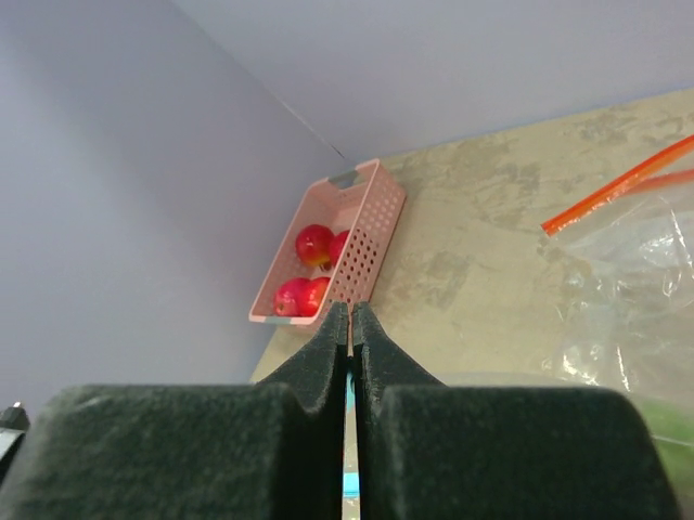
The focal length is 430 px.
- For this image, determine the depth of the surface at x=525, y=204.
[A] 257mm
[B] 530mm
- [B] 530mm
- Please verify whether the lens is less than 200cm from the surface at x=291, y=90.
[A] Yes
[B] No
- [A] Yes
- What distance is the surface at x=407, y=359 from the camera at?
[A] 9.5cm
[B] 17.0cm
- [A] 9.5cm
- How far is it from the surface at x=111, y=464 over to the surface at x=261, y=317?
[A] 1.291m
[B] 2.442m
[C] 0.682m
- [C] 0.682m
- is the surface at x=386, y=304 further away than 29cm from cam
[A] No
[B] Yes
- [B] Yes
